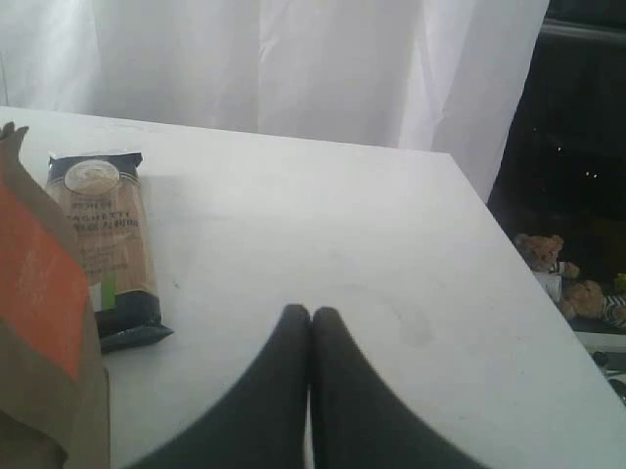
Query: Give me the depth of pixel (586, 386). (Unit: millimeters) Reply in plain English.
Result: In this image, the depth of pixel (586, 386) is roughly 365 millimeters.
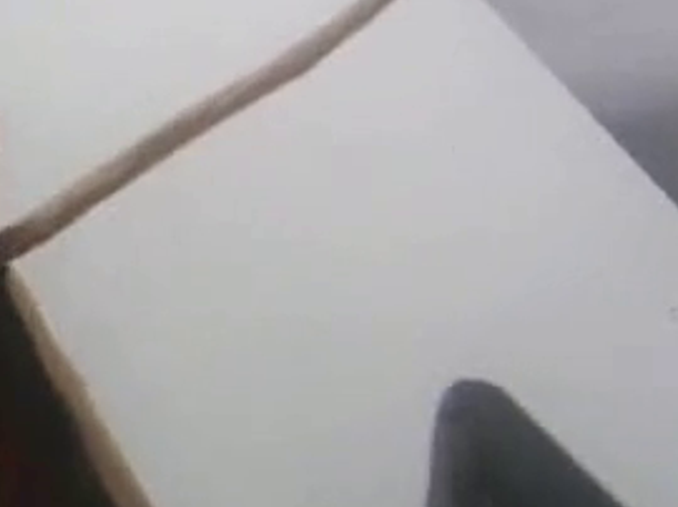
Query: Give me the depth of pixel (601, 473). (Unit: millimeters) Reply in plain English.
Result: In this image, the depth of pixel (601, 473) is roughly 477 millimeters.
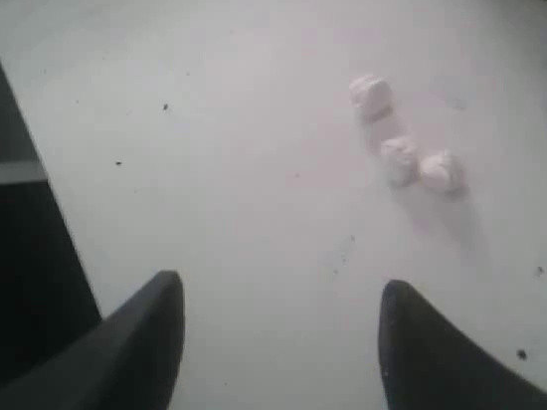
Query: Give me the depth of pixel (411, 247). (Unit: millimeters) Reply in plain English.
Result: In this image, the depth of pixel (411, 247) is roughly 261 millimeters.
